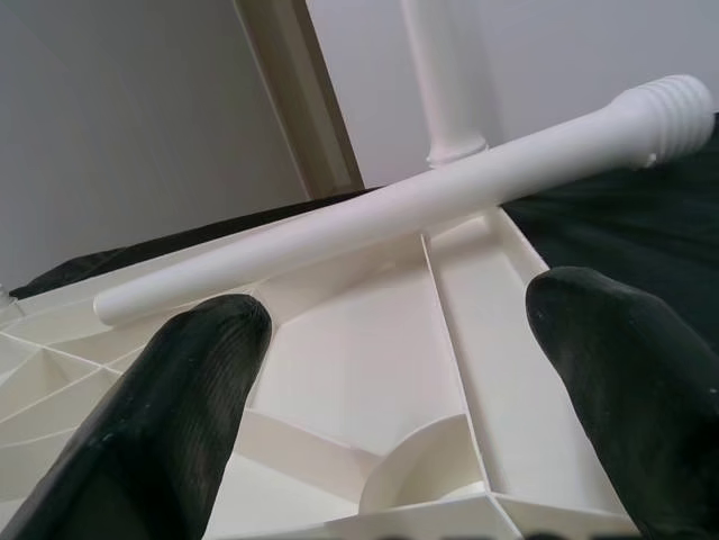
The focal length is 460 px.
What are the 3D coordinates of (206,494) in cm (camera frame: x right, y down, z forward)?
(-2.3, 3.5, 6.8)

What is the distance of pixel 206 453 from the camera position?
68mm

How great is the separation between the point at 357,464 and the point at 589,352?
0.102m

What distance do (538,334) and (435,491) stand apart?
0.210 feet

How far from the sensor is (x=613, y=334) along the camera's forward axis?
0.230ft

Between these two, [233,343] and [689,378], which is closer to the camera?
[689,378]

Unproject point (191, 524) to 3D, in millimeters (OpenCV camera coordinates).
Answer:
(-24, 38, 66)

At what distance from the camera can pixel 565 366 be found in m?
0.088

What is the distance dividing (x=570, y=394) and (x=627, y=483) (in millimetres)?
19

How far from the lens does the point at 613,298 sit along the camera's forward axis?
73 millimetres

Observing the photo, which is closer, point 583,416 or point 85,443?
point 85,443

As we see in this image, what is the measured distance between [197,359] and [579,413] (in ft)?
0.224

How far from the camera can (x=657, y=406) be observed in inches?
2.42

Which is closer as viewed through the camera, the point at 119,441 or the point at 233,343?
the point at 119,441

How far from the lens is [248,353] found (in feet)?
0.293

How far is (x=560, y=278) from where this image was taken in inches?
3.56

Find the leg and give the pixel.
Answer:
(393, 207)

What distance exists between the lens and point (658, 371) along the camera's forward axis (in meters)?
0.062
